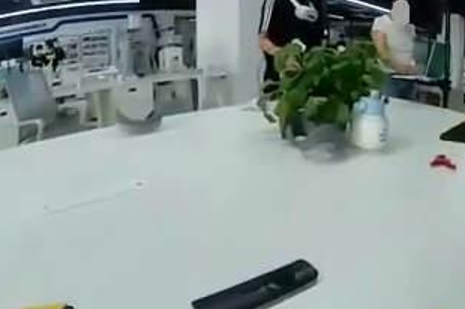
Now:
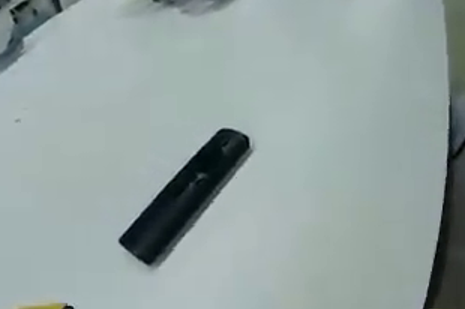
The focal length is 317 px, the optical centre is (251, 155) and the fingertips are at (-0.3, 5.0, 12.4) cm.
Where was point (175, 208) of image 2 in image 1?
[242, 299]
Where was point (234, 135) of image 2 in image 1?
[307, 267]
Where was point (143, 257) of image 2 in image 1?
out of view
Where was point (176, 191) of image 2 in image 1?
[247, 289]
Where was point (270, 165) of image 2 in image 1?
[329, 296]
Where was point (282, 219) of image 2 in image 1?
out of view
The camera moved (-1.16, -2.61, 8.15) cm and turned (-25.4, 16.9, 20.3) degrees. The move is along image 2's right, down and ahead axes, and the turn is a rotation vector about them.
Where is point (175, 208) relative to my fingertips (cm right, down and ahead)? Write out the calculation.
Same point in image 1: (242, 299)
Lens distortion: too large to triangulate
Estimated depth ≈ 25.9 cm
Right of the camera ≈ -6.4 cm
Down from the camera ≈ 4.5 cm
From the fingertips = (right, down, depth) − fingertips = (-6.4, 4.5, 25.9) − (-0.3, 5.0, 12.4) = (-6.1, -0.5, 13.5) cm
Between the fingers? no
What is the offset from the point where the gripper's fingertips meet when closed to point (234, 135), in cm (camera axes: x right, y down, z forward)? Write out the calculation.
Same point in image 1: (307, 267)
Lens distortion: too large to triangulate
Estimated depth ≈ 30.7 cm
Right of the camera = (x − centre x) × depth / focal length = (234 − 251) × 30.7 / 317 = -1.6 cm
Down from the camera = (y − centre y) × depth / focal length = (135 − 155) × 30.7 / 317 = -1.9 cm
From the fingertips = (right, down, depth) − fingertips = (-1.6, -1.9, 30.7) − (-0.3, 5.0, 12.4) = (-1.3, -6.9, 18.3) cm
Between the fingers? no
